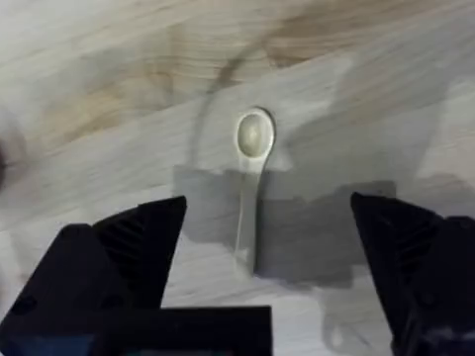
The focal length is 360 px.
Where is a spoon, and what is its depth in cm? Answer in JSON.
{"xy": [255, 133], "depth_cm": 22.1}
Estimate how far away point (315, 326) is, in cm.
23.9
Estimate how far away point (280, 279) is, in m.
0.237
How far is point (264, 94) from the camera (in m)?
0.217
